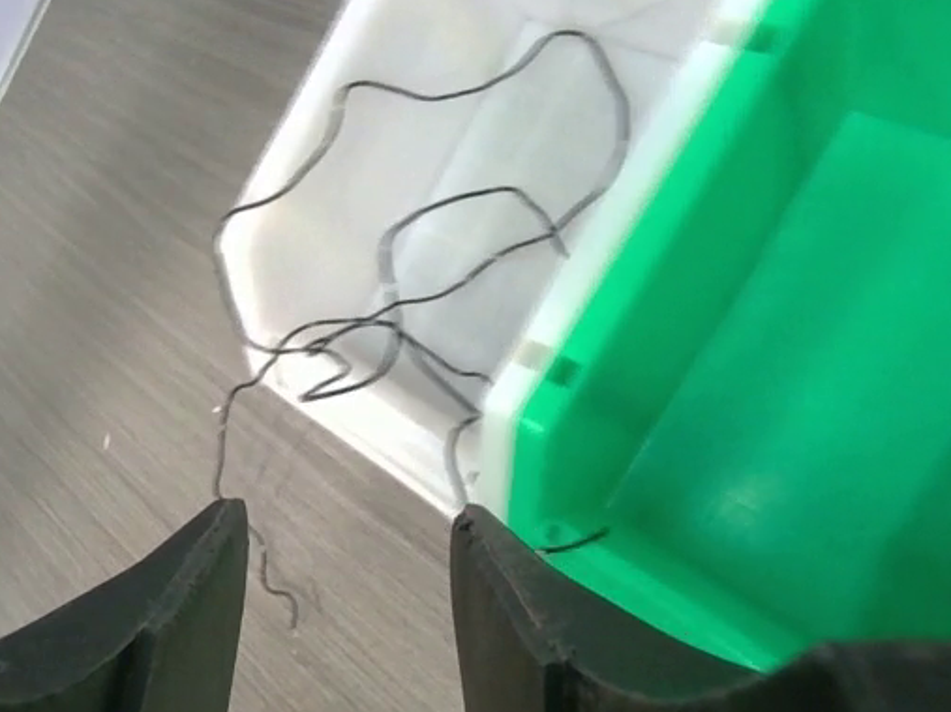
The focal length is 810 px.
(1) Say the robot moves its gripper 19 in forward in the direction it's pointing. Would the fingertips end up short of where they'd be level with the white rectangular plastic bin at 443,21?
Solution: No.
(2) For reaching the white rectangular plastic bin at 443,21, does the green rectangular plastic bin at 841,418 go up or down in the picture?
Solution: Up.
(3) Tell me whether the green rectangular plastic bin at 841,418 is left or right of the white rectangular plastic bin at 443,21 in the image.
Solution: Right.
